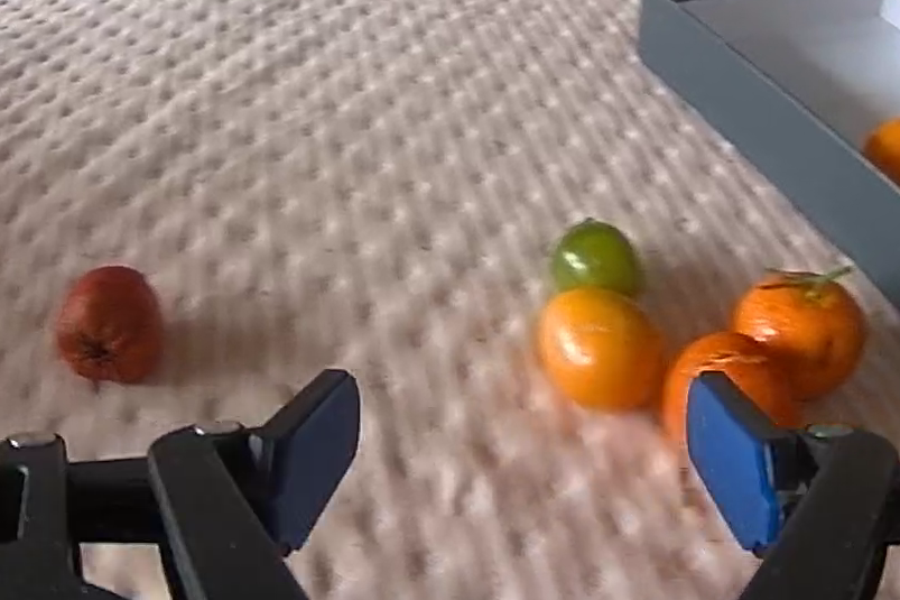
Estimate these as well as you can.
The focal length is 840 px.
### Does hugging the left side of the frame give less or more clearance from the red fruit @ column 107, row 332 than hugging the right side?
Less.

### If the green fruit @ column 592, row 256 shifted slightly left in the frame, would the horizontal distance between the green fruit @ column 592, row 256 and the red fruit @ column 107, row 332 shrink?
Yes.

